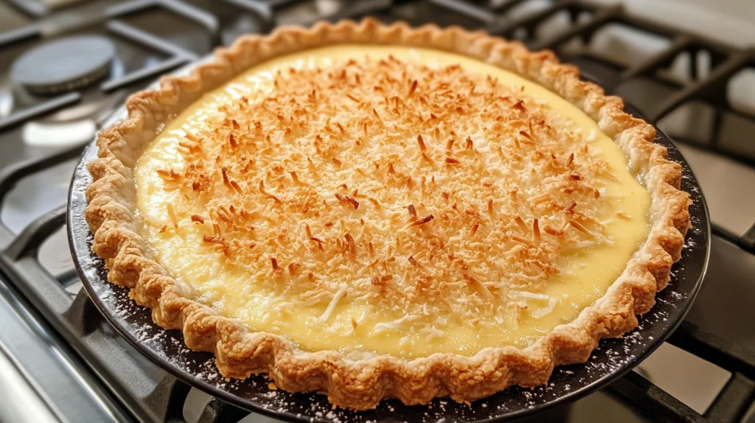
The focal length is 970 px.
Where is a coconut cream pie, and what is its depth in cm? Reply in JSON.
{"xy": [385, 209], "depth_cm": 44.1}
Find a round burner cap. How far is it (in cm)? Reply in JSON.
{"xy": [63, 64], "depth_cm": 62.3}
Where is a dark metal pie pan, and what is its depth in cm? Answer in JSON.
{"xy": [394, 410], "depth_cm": 37.3}
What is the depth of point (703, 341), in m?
0.41
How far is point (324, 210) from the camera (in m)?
0.44
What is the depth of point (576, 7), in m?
0.68
